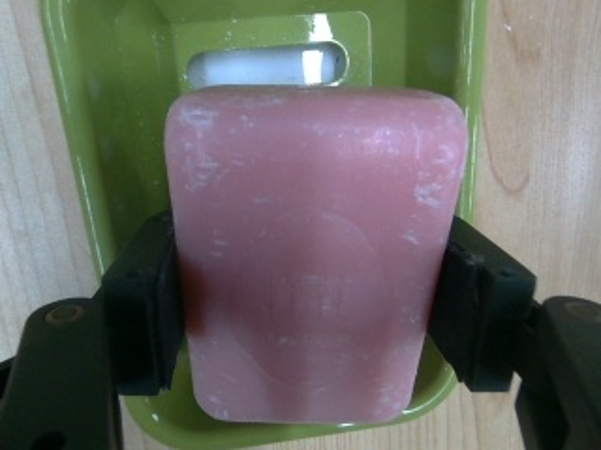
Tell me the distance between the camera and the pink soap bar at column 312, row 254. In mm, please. 64 mm
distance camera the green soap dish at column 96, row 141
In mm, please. 87 mm
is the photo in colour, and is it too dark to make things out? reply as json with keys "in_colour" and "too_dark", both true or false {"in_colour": true, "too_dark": false}
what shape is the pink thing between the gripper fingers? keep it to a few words a rounded rectangular block
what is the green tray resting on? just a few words a light wood-look surface
